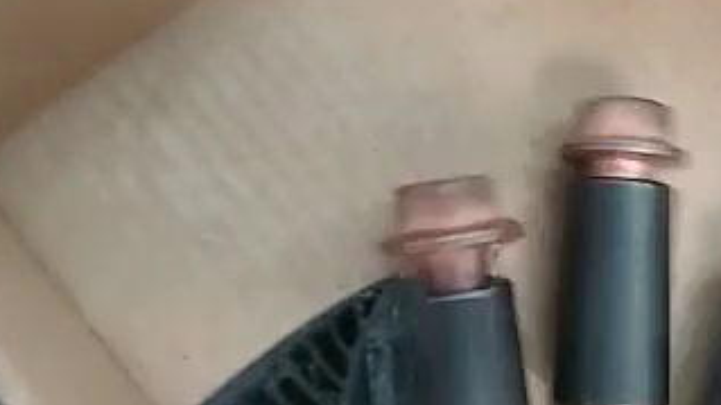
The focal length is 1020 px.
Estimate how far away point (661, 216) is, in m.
0.17
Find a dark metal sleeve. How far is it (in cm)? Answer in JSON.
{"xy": [613, 338], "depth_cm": 16.0}
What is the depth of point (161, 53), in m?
0.18
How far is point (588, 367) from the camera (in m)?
0.16
